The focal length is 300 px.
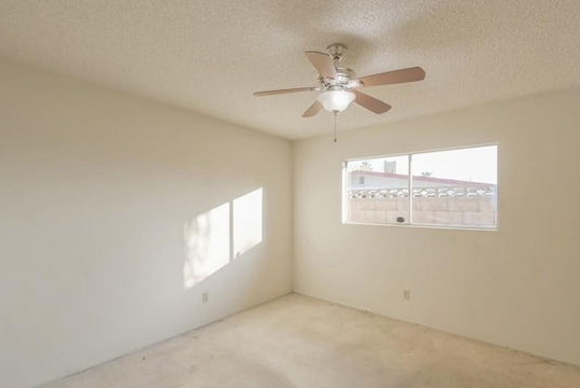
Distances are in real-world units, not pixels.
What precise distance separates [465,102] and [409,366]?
102 inches

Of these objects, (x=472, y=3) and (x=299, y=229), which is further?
(x=299, y=229)

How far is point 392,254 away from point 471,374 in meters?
1.50

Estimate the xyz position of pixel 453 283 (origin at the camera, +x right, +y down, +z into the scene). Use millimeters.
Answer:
(1803, 996, 3205)

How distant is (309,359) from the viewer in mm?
2663

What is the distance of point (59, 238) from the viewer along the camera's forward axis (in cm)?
243

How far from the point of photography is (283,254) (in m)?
4.62

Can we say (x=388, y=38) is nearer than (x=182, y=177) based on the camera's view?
Yes

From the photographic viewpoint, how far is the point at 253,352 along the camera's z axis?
2780 millimetres

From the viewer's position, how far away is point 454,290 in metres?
3.19

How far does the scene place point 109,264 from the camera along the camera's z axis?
2.71 m

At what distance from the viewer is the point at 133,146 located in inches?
115

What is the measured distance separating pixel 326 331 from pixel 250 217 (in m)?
1.76

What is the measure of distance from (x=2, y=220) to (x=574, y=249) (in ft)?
15.1

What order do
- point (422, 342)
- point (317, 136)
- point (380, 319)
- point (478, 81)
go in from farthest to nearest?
point (317, 136) → point (380, 319) → point (422, 342) → point (478, 81)

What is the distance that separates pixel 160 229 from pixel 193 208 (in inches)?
17.0

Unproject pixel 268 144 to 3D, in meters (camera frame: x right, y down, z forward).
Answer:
(-0.31, -0.70, 4.38)

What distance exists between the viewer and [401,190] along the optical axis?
372 cm

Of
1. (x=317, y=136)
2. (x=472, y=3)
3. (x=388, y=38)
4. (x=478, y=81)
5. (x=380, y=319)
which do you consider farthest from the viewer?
(x=317, y=136)

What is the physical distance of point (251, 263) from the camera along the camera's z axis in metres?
4.09

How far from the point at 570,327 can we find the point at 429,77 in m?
2.53

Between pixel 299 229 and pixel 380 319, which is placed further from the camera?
pixel 299 229

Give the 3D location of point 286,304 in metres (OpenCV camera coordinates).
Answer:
(-0.04, 1.58, 4.17)
